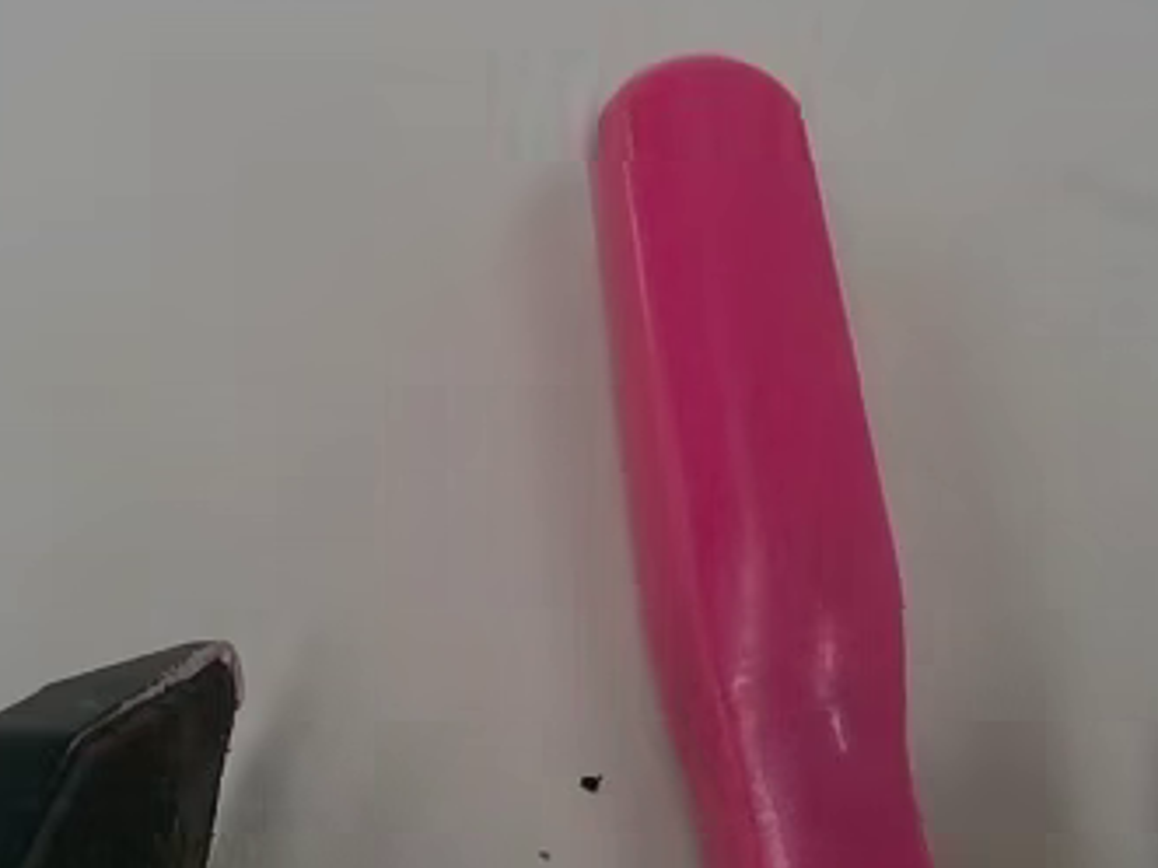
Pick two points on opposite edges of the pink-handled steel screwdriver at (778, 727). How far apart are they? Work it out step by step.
Actual size ≈ 1.8 cm
Endpoints: (677, 746), (904, 704)
Apparent size = sqrt((904 - 677)^2 + (746 - 704)^2) = 231 px
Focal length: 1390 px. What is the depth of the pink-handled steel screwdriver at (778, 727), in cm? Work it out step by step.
Depth = focal length * actual size / apparent size = 1390 * 1.8 / 231 = 10.8 cm
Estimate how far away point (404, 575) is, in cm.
12.2
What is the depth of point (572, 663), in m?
0.121
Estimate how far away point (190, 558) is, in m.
0.120
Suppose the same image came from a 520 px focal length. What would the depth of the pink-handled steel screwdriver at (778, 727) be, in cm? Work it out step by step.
Depth = focal length * actual size / apparent size = 520 * 1.8 / 231 = 4.1 cm
